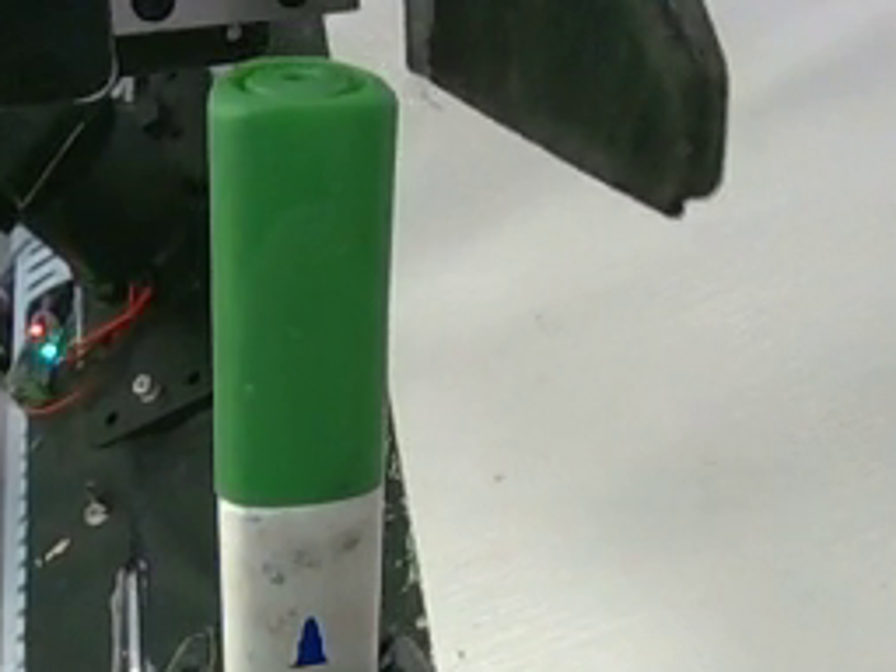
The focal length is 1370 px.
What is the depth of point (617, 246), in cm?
45.4
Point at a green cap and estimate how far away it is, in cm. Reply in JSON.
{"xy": [299, 127], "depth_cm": 8.2}
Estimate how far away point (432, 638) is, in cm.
42.6
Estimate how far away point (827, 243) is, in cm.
41.1
